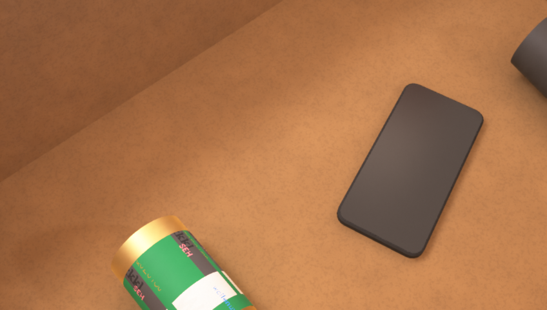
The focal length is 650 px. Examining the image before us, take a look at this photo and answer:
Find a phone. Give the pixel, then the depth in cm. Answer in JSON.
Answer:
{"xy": [411, 170], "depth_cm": 52.8}

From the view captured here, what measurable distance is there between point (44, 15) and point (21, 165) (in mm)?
148

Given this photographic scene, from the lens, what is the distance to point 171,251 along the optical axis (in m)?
0.435

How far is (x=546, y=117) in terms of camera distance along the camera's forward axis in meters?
0.567

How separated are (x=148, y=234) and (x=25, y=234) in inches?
4.80

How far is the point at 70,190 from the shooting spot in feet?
1.704

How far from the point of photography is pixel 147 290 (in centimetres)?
42.9

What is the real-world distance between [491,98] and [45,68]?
37.3 centimetres

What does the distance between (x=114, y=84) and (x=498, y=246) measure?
13.11 inches

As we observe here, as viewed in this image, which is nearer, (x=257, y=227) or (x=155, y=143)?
(x=257, y=227)

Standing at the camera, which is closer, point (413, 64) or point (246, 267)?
point (246, 267)

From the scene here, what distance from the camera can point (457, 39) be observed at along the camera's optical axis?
1.992 ft

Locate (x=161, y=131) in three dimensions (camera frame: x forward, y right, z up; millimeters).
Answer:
(548, -94, 20)

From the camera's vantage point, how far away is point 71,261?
1.608 feet

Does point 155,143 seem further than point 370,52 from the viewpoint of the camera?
No

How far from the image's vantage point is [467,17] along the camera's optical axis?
0.621 m

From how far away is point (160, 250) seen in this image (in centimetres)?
43.4

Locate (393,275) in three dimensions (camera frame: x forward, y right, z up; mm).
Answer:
(493, 91, -91)
